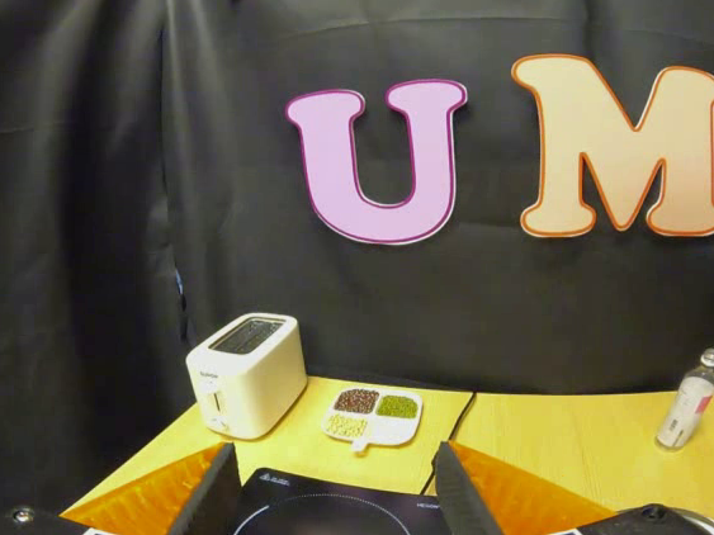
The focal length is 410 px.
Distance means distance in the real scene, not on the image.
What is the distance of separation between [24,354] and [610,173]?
0.98m

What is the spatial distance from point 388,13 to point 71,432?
1003 millimetres

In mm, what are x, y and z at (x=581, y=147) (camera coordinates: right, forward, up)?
(323, 494, 195)

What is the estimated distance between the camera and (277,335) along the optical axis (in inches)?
24.37

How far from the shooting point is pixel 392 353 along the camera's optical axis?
69.0cm

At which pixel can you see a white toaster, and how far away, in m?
(246, 375), 0.529 m

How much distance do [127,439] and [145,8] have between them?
3.464 ft

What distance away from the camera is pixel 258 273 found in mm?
743

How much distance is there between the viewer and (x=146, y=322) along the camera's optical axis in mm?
755

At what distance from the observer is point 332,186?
2.113 ft

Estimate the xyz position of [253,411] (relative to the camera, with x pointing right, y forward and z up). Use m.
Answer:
(-0.151, 0.545, -0.239)

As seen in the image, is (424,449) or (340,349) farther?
(340,349)

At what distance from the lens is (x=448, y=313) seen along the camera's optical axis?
640 mm

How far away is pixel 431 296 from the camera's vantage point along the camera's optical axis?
25.21 inches

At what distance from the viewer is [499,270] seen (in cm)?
59.6

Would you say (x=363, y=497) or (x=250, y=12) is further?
(x=250, y=12)

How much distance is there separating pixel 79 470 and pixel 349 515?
58.2 centimetres

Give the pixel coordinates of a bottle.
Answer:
(688,402)

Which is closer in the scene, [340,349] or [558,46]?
[558,46]
